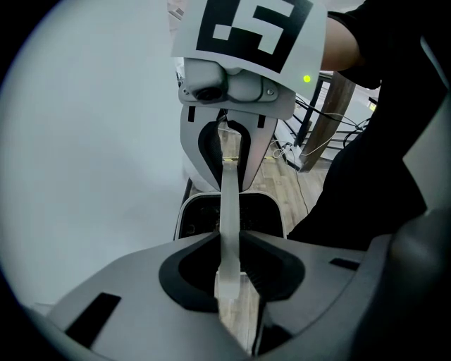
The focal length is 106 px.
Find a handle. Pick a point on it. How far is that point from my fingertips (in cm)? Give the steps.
Where the fingertips would meet: pixel (234, 229), depth ≈ 11.0 cm
Handle: pixel (231, 205), depth ≈ 11.7 cm
Forward = object depth − fingertip depth = 11.7 − 11.0 = 0.7 cm
Right of the fingertips ≈ -0.3 cm
Down from the fingertips ≈ -2.5 cm
Distance = √(forward² + right² + down²) = √(0.7² + (-0.3)² + (-2.5)²) = 2.6 cm
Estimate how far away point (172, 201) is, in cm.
73.7
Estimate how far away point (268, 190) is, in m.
1.043
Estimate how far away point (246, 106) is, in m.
0.075
